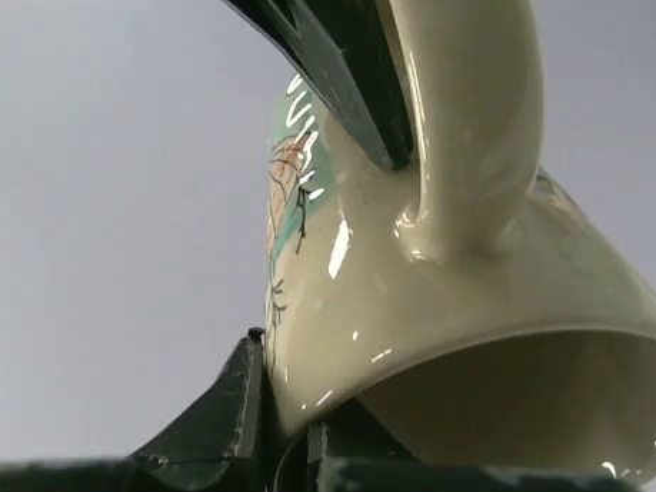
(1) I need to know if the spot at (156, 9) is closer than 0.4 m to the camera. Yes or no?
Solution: no
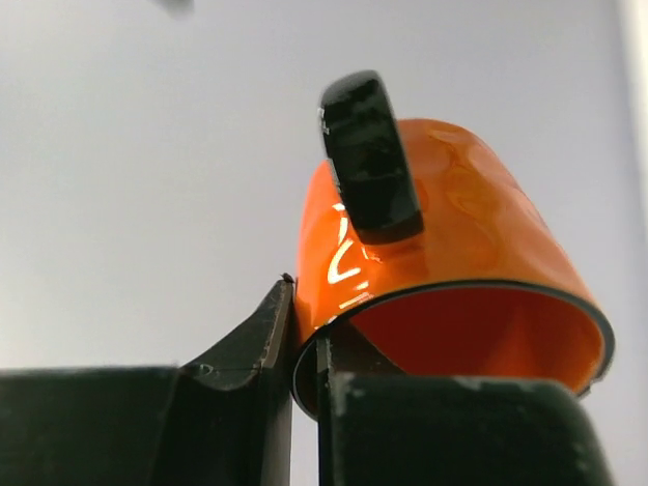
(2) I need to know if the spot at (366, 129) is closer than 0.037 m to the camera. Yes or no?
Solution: no
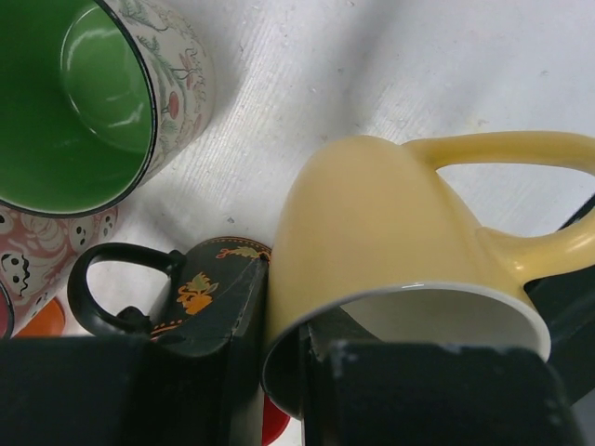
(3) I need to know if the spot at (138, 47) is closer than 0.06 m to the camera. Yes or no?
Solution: no
